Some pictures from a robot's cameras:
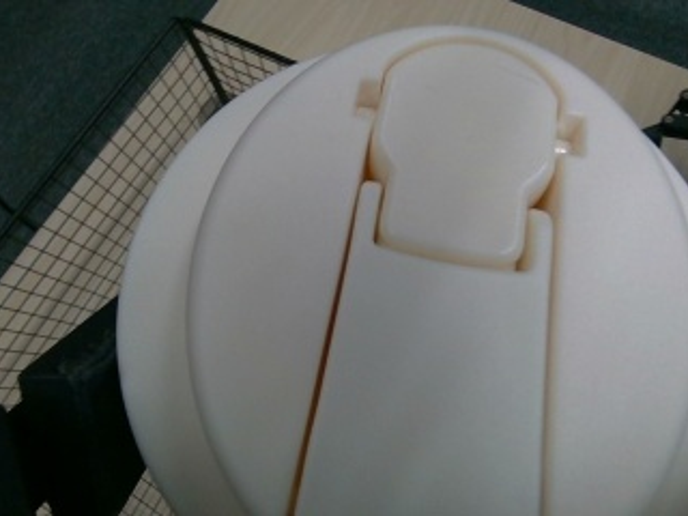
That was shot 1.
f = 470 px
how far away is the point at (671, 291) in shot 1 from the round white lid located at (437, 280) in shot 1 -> about 3.2 cm
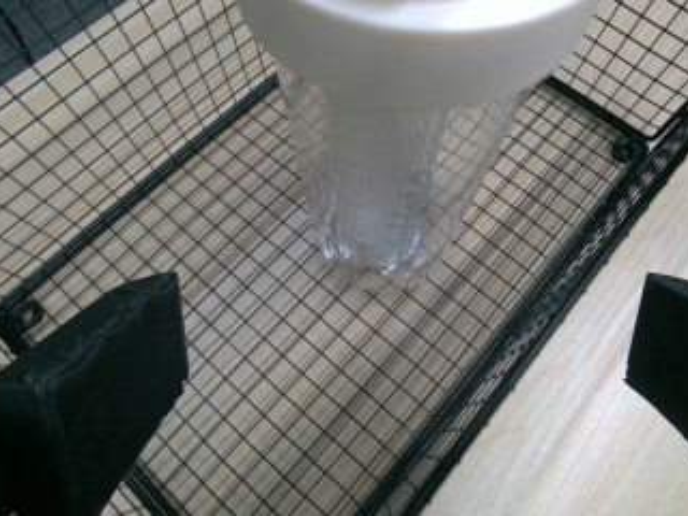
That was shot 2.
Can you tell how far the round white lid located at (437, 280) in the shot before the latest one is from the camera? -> about 6.2 cm
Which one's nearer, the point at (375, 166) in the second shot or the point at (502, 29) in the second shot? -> the point at (502, 29) in the second shot
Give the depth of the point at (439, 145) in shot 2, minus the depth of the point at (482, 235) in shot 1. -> 4.6 cm
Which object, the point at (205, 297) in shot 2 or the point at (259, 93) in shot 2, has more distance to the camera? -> the point at (259, 93) in shot 2
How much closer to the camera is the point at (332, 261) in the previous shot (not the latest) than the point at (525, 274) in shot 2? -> 18.4 cm
